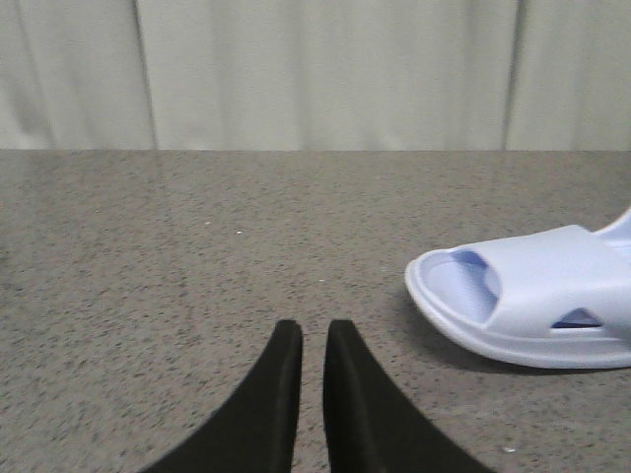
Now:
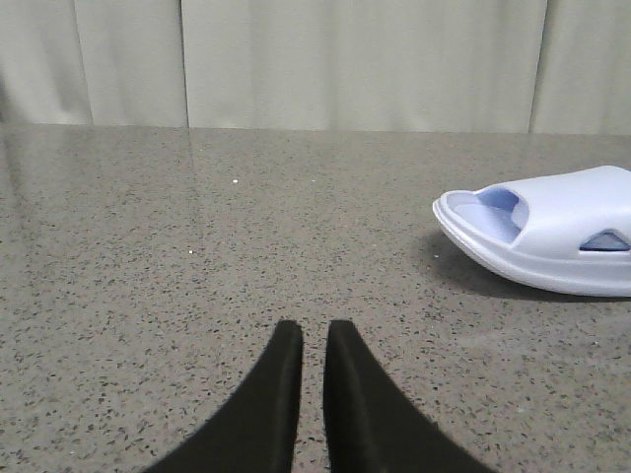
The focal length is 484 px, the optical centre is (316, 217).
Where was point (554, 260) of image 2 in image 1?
[527, 339]
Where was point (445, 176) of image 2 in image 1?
[419, 211]
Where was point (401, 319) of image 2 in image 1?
hidden
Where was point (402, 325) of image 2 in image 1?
hidden
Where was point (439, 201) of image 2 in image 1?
[411, 268]
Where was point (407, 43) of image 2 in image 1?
[381, 64]
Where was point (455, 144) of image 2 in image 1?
[429, 167]
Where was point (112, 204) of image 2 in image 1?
[81, 258]
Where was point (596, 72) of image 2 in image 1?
[568, 90]
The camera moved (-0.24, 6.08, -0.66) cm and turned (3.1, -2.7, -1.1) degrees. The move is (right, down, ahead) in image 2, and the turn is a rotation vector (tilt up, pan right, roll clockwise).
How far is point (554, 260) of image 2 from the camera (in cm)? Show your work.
In image 1: (527, 339)
Lens distortion: small
Without the rotation = (527, 339) rotated by (-3.1, 2.7, 1.1) degrees = (556, 375)
Shift in y = 375 - 260 = 115 px
Pixels from centre = 375 - 217 = 158 px
Depth = (focal length · move down - pixels from centre · move ahead) / shift = (484 · 6.08 - 158 · (-0.66)) / 115 = (2942.72 - (-104.28)) / 115 = 3047 / 115 = 26.5 cm
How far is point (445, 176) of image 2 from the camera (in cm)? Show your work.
In image 1: (419, 211)
Lens distortion: small
Without the rotation = (419, 211) rotated by (-3.1, 2.7, 1.1) degrees = (443, 240)
Shift in y = 240 - 176 = 64 px
Pixels from centre = 240 - 217 = 23 px
Depth = (focal length · move down - pixels from centre · move ahead) / shift = (484 · 6.08 - 23 · (-0.66)) / 64 = (2942.72 - (-15.18)) / 64 = 2957.9 / 64 = 46.2 cm
